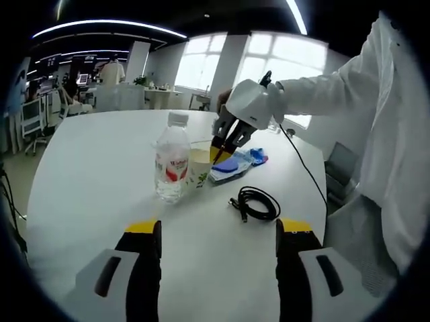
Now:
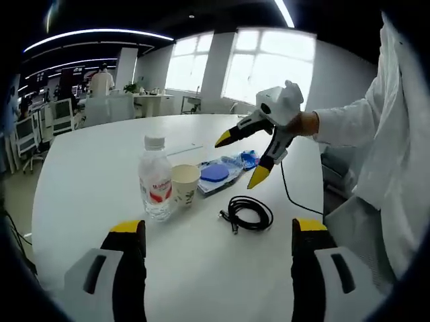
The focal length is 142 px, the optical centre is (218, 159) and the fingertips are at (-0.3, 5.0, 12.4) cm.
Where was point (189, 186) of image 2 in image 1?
[204, 167]
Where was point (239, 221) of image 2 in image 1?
[249, 210]
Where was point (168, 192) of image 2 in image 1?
[183, 172]
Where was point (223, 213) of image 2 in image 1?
[233, 201]
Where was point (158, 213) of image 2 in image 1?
[170, 195]
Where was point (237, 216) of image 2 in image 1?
[247, 204]
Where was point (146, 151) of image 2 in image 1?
[169, 127]
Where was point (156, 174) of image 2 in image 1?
[174, 152]
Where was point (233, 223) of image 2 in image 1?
[242, 211]
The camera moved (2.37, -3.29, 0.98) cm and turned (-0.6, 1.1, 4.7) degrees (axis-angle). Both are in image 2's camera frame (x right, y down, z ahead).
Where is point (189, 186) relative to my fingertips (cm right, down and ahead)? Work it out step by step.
In image 1: (204, 167)
Lens distortion: too large to triangulate
Estimated depth ≈ 27.5 cm
Right of the camera ≈ -5.8 cm
Down from the camera ≈ 5.4 cm
Offset = (right, down, depth) − fingertips = (-5.8, 5.4, 27.5) − (-0.3, 5.0, 12.4) = (-5.5, 0.4, 15.1) cm
Is that point where the fingertips would close? no
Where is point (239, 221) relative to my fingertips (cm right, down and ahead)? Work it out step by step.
In image 1: (249, 210)
Lens distortion: too large to triangulate
Estimated depth ≈ 27.9 cm
Right of the camera ≈ 4.4 cm
Down from the camera ≈ 13.3 cm
Offset = (right, down, depth) − fingertips = (4.4, 13.3, 27.9) − (-0.3, 5.0, 12.4) = (4.7, 8.3, 15.5) cm
Is that point where the fingertips would close? no
